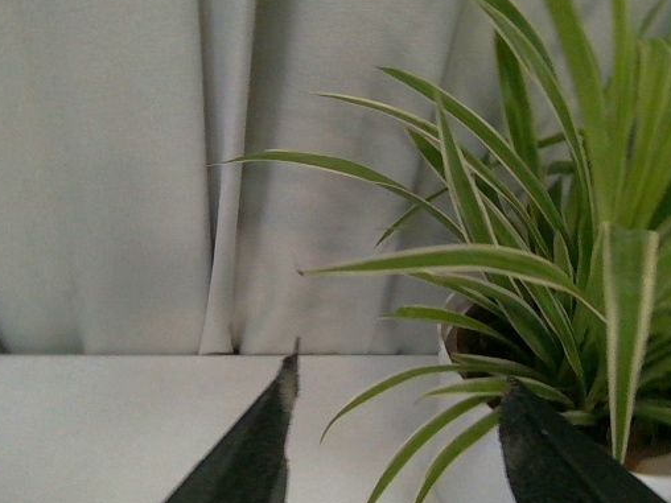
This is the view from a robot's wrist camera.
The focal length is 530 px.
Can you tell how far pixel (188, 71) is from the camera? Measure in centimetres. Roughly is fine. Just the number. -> 33
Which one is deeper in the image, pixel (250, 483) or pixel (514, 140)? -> pixel (514, 140)
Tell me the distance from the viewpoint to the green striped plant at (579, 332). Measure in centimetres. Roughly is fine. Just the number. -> 30
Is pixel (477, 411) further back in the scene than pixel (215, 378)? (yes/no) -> No
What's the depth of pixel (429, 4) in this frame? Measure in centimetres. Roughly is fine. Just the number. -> 32
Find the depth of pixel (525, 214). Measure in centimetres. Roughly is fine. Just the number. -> 30
